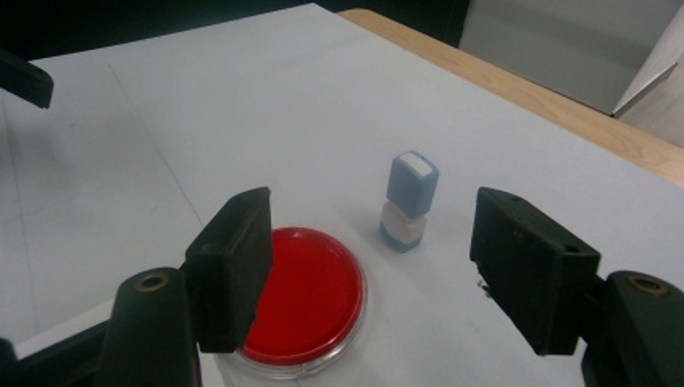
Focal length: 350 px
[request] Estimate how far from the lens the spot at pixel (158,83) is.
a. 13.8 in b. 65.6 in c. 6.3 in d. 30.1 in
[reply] a. 13.8 in
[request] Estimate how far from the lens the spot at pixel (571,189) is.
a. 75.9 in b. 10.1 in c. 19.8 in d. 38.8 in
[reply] b. 10.1 in
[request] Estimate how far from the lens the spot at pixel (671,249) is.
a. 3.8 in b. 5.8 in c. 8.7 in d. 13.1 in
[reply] c. 8.7 in
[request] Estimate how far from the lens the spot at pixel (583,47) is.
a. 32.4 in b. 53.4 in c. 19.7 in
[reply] b. 53.4 in
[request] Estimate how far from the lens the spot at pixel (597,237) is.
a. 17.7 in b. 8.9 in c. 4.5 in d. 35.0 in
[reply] b. 8.9 in
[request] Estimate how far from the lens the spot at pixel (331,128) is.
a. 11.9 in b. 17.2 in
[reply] a. 11.9 in
